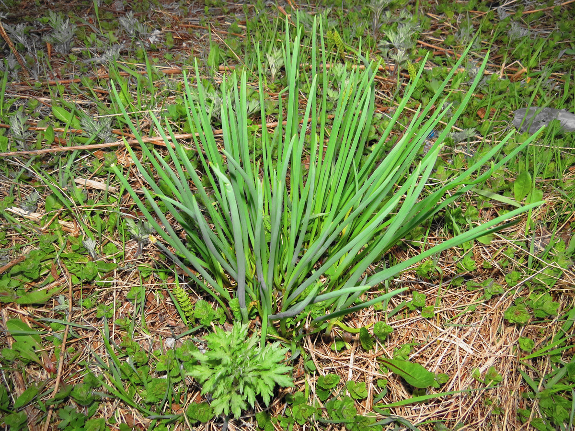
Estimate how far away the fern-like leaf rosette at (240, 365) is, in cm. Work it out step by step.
Opposite edges: (202, 394), (277, 343)
True size ≈ 7.3 cm
Apparent size = √((277 - 202)² + (394 - 343)²) = 91 px
Focal length ≈ 580 px
Depth = focal length × true size / apparent size = 580 × 7.3 / 91 = 46.5 cm
